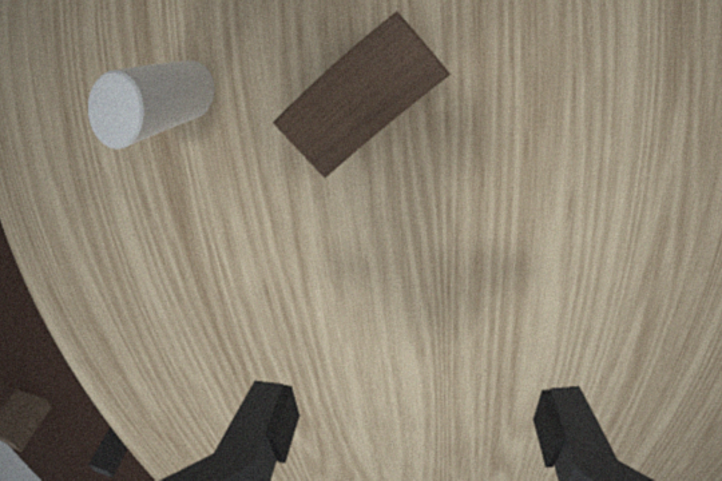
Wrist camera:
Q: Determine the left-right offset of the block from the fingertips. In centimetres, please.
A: 2.5 to the left
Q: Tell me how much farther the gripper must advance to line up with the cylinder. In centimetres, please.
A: 8.4
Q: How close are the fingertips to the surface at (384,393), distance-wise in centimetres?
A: 24.3
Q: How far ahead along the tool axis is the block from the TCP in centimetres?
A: 10.2
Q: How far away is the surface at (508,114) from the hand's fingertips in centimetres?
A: 17.8
